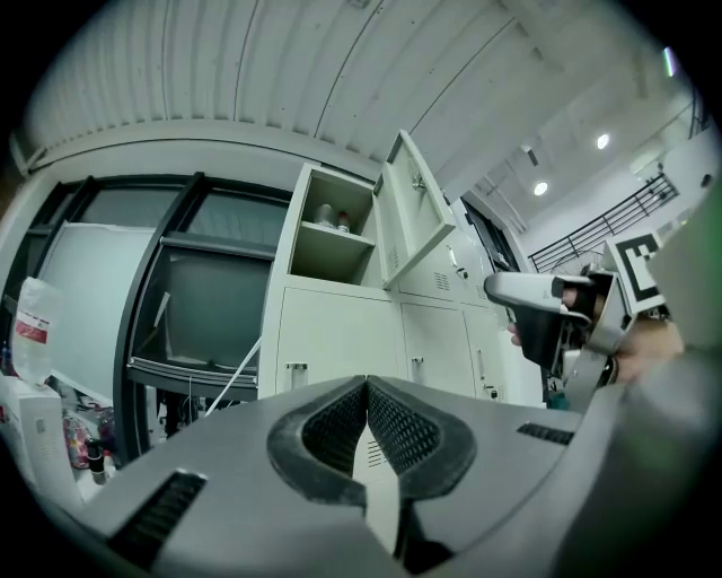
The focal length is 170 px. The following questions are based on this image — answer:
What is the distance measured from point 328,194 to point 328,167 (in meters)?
0.964

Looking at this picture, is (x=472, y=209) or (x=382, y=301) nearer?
(x=382, y=301)

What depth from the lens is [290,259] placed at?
1.199 ft

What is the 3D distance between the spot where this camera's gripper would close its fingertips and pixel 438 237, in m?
0.229

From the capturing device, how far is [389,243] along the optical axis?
17.98 inches

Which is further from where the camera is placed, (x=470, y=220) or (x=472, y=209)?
(x=472, y=209)

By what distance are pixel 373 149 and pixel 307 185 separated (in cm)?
126.5

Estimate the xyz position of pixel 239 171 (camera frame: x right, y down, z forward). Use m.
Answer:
(-1.019, -0.981, 1.048)

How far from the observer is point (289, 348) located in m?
0.291

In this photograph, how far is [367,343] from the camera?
0.364 metres

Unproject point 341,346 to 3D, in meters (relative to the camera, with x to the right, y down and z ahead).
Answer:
(-0.046, 0.114, 0.337)

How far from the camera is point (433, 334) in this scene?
0.464m

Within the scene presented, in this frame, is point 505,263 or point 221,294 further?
point 505,263

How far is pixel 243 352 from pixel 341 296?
2.961 feet

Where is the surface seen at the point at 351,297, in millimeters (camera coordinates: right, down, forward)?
(-28, 17, 389)

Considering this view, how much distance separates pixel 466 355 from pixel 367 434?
0.405 metres

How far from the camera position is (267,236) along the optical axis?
4.051 ft

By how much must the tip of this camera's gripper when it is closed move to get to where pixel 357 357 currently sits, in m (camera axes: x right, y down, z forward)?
(-0.022, 0.087, 0.233)

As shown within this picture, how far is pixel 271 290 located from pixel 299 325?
90mm

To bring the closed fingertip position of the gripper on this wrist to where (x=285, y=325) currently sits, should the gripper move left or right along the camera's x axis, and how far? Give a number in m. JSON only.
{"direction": "left", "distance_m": 0.155}

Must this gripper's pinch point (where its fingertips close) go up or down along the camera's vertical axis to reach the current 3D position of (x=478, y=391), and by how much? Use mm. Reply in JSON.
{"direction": "down", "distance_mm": 294}

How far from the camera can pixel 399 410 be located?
0.073 meters

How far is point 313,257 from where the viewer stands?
59.1 cm

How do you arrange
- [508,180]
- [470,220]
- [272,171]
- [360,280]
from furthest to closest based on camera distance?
[508,180] > [470,220] > [272,171] > [360,280]

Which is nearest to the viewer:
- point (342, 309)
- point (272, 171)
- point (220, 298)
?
point (342, 309)

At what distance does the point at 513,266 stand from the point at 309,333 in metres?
6.096

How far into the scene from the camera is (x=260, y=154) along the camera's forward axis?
3.178 feet
